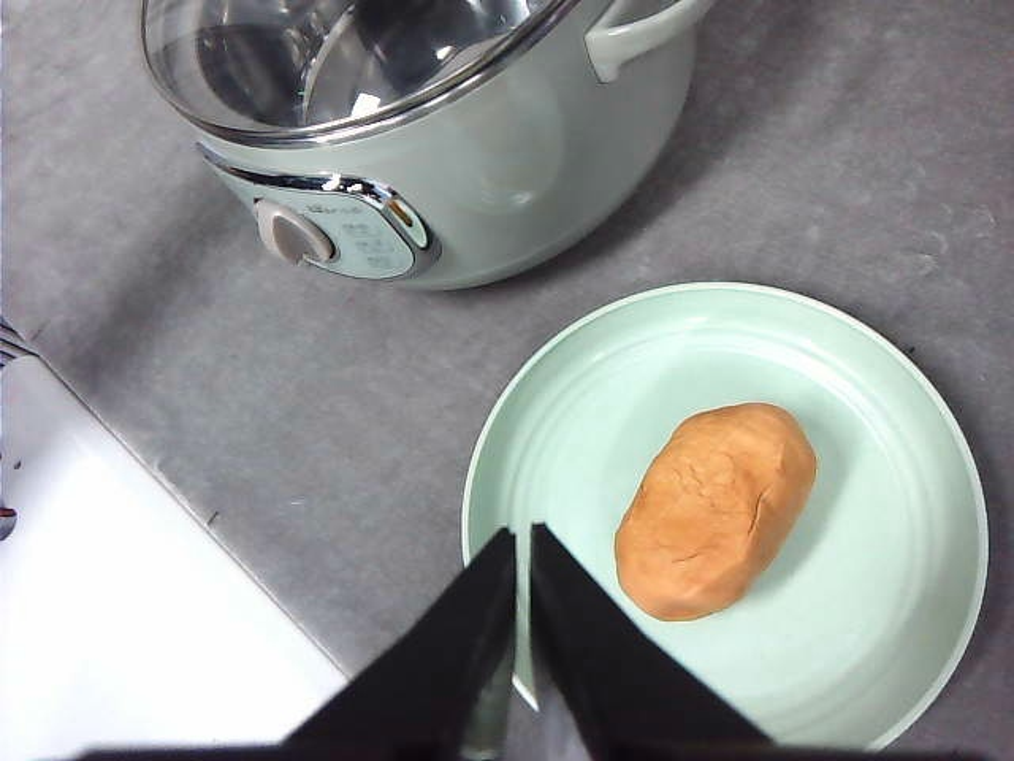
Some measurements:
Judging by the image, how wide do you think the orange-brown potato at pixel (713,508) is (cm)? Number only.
5.3
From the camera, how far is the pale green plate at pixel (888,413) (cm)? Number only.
28.9
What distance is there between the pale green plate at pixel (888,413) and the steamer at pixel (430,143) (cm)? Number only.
21.0
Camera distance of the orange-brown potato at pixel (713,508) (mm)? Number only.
248
